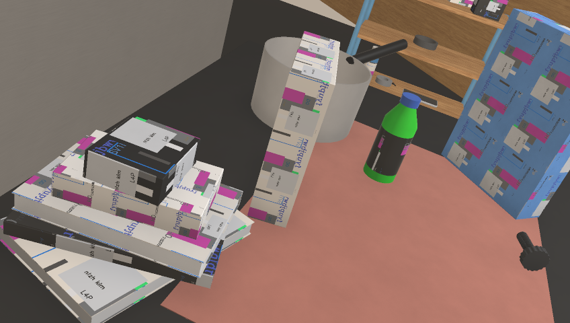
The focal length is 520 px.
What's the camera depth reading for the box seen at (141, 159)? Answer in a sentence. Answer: It's roughly 0.507 metres from the lens.
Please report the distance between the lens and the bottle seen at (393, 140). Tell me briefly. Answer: Looks like 0.812 metres.
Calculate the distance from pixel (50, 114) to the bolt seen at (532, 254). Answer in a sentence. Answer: The distance is about 0.707 metres.
